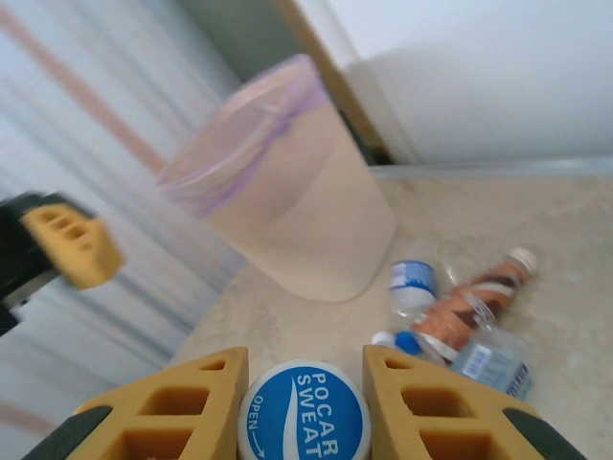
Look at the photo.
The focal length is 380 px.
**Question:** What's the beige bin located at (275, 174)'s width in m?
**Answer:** ~0.230 m

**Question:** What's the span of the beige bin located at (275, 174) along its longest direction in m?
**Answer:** ~0.376 m

